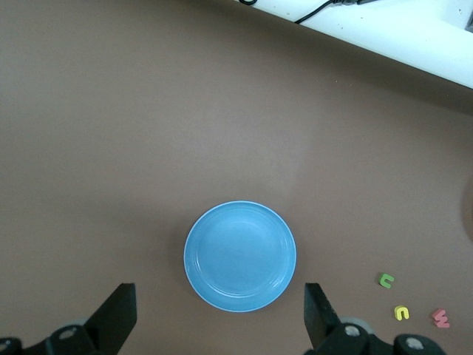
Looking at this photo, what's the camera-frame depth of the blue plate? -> Estimated at 521 millimetres.
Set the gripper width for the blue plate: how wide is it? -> 197 millimetres
